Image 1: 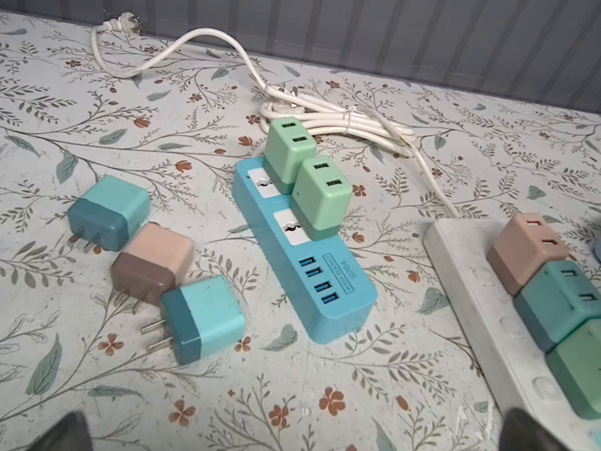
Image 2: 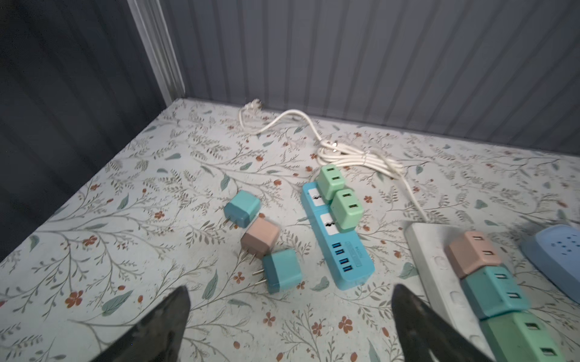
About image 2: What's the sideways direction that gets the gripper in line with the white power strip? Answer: Right
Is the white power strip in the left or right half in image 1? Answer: Right
